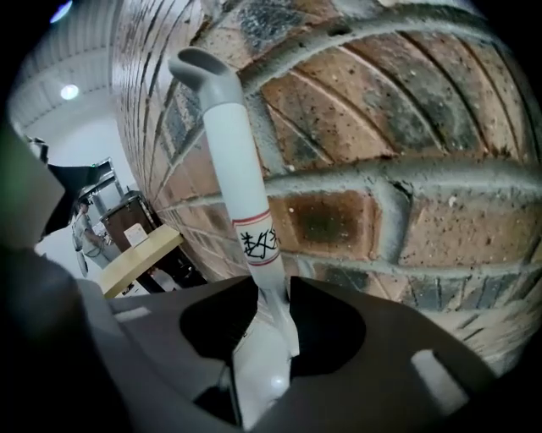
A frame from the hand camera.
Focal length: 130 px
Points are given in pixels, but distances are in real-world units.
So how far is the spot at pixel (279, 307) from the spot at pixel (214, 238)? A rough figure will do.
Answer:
15 cm
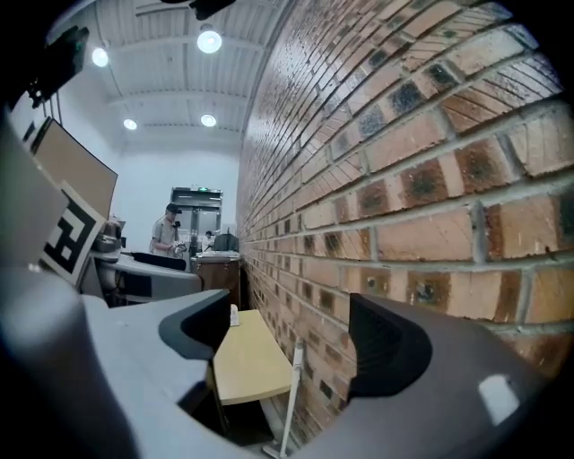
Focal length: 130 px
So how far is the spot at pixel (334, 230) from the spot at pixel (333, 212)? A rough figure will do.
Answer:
3 cm
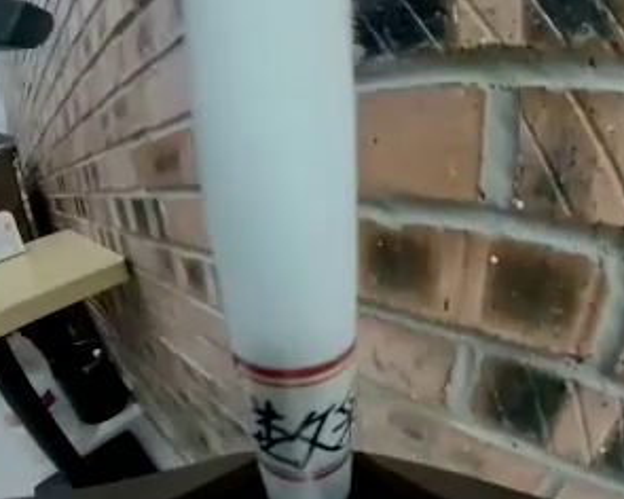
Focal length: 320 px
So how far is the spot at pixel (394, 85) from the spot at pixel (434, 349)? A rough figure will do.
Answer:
13 cm
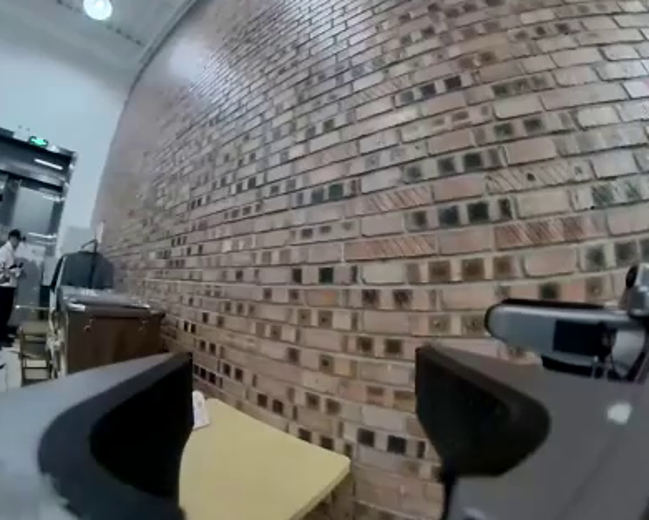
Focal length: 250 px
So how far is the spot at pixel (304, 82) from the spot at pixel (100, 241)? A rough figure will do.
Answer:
334 cm
